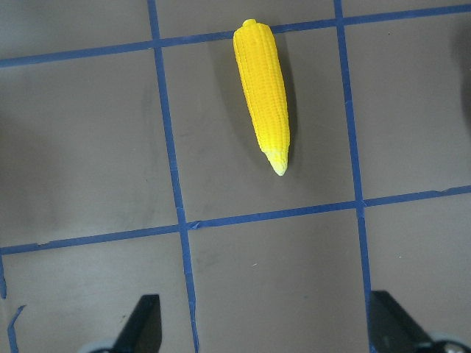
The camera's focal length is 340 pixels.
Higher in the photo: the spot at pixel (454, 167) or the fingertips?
the spot at pixel (454, 167)
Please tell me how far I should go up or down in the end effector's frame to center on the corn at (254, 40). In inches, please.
7.4 up
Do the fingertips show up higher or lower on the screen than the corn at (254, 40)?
lower
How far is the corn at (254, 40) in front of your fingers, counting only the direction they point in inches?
9.6
